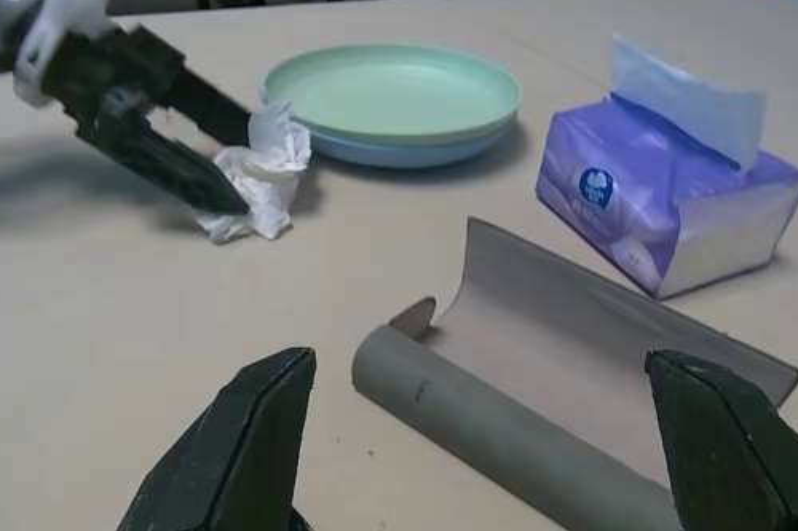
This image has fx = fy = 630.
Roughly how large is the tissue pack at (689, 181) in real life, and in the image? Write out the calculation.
Physical size: about 13.4 cm
Edges: (596, 104), (773, 251)
Size in pixels = sqrt((773 - 596)^2 + (251 - 104)^2) = 230 px
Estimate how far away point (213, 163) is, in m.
0.333
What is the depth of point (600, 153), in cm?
35.0
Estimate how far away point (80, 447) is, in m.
0.228
